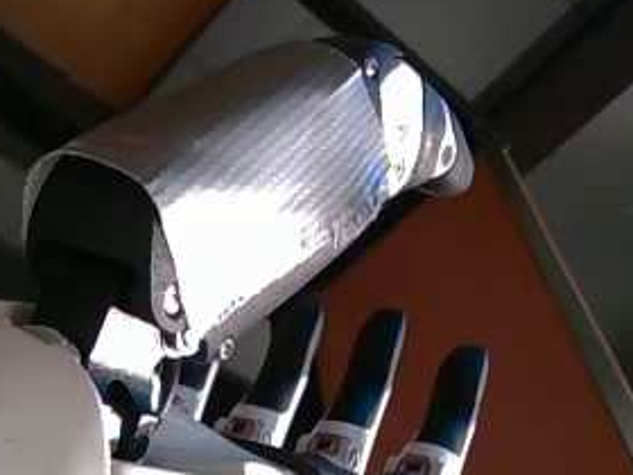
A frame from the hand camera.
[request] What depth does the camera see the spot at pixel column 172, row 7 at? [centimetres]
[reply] 271.5cm.
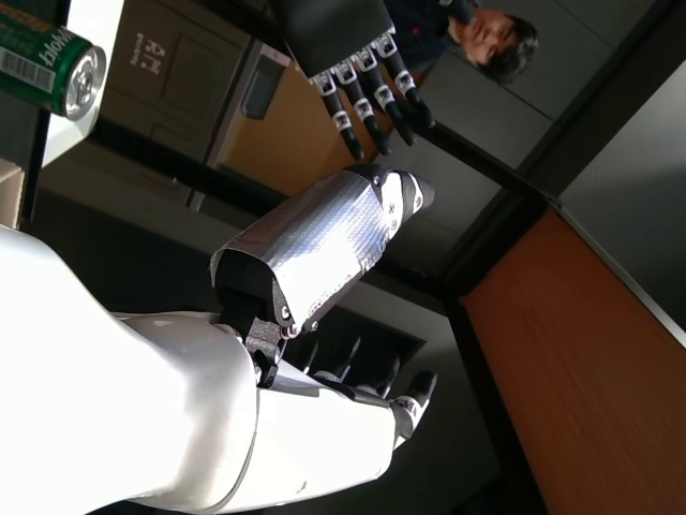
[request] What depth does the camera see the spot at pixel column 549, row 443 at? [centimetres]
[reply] 60.5cm.
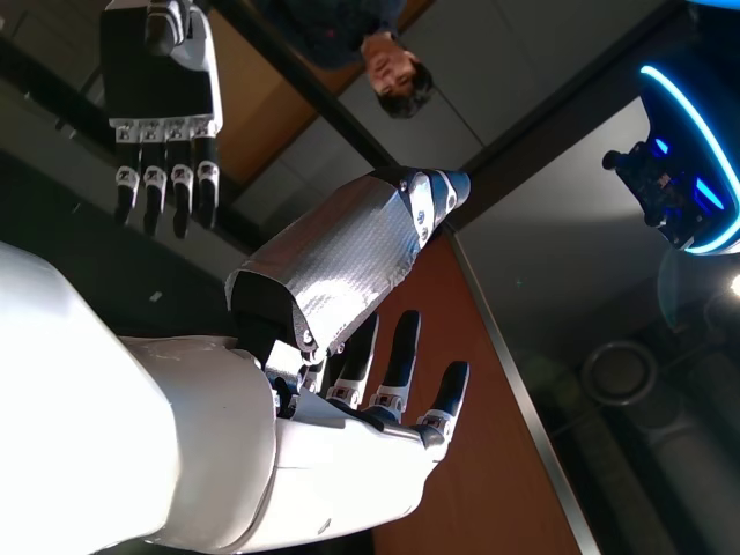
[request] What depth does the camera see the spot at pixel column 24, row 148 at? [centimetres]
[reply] 205.4cm.
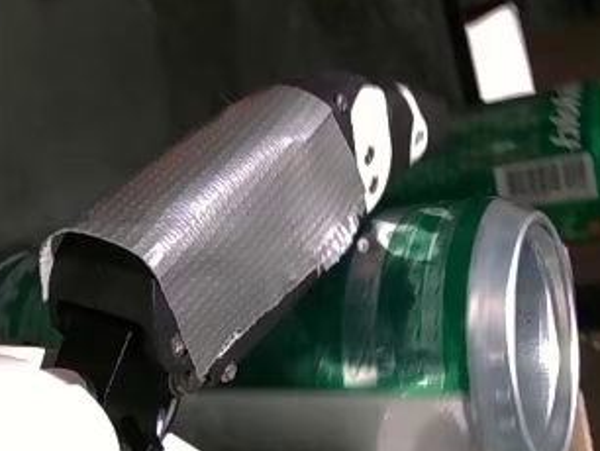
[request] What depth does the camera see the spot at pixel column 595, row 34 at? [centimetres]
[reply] 177.3cm.
